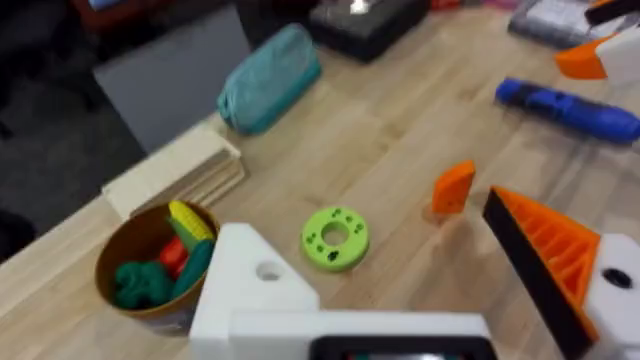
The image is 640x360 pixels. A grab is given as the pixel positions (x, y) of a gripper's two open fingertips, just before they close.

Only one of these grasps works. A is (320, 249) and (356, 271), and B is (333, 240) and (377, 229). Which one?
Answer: B

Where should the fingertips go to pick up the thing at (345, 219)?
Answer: [[296, 246], [333, 240]]

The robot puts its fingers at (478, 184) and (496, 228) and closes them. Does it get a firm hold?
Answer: No

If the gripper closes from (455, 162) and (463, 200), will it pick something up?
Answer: Yes

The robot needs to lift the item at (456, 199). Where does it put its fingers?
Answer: [[424, 183], [487, 179]]

